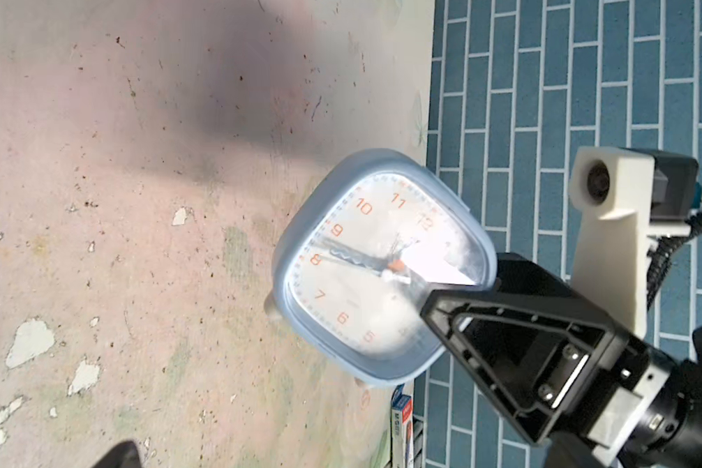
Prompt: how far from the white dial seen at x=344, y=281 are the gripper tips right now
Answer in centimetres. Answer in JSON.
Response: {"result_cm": 12.5}

